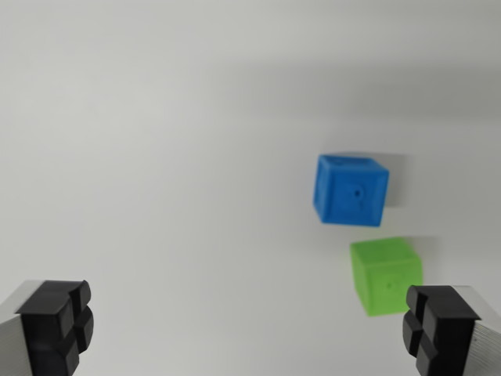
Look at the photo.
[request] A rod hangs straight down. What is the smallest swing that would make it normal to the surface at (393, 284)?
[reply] 2 deg
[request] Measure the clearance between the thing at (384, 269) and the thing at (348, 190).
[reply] 3.5 cm
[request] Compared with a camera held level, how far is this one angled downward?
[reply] 75 deg
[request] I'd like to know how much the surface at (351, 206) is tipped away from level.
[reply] 1 deg
